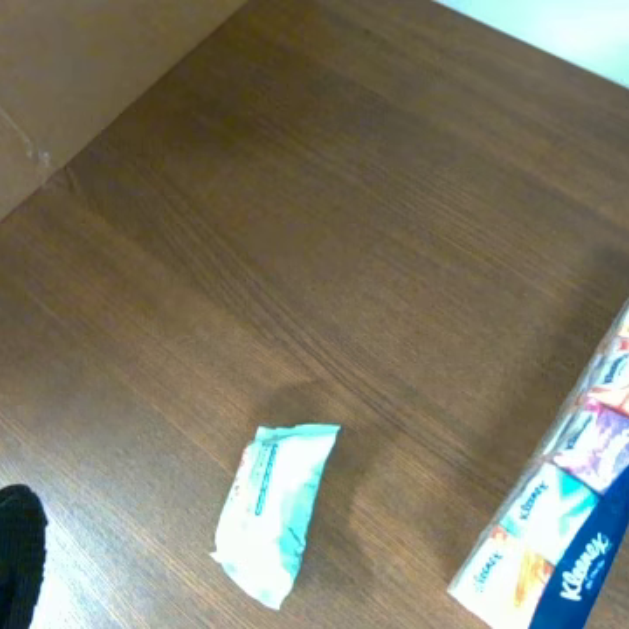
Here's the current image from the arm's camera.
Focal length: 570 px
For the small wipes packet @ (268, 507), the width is 2 in.
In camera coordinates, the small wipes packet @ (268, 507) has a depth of 15 in.
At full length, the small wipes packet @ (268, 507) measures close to 4 in.
